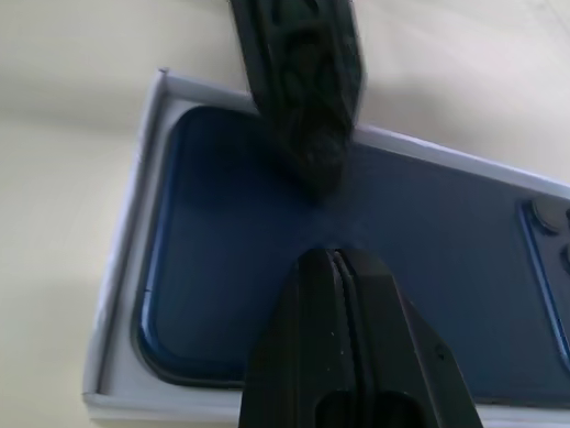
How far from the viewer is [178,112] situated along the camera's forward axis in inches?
4.67

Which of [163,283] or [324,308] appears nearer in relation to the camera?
[324,308]

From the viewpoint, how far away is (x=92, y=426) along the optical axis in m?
0.095

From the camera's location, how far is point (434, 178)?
5.36 inches

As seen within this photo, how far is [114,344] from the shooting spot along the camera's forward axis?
0.095 meters

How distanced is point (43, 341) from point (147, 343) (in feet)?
0.103

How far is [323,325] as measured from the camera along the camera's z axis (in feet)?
0.215

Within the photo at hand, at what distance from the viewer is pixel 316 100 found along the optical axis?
9.9 centimetres

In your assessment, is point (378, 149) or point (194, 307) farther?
point (378, 149)

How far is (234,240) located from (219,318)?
19mm

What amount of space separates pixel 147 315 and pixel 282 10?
0.070 metres

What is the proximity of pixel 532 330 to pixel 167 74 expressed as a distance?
4.94 inches

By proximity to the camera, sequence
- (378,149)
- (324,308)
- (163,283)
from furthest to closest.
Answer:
(378,149)
(163,283)
(324,308)

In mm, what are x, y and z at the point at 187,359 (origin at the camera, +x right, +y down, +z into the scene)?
(-20, 30, 88)

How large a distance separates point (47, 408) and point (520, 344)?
119 millimetres

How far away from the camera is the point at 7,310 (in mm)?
104

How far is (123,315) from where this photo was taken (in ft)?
0.313

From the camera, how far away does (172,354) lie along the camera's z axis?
0.290 ft

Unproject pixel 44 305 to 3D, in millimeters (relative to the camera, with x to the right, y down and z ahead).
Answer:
(-59, 22, 105)

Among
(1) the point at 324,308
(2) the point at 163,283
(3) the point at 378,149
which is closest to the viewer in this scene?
(1) the point at 324,308

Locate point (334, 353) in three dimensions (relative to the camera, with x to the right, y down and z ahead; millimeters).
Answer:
(7, 20, 61)

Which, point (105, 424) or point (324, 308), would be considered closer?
point (324, 308)
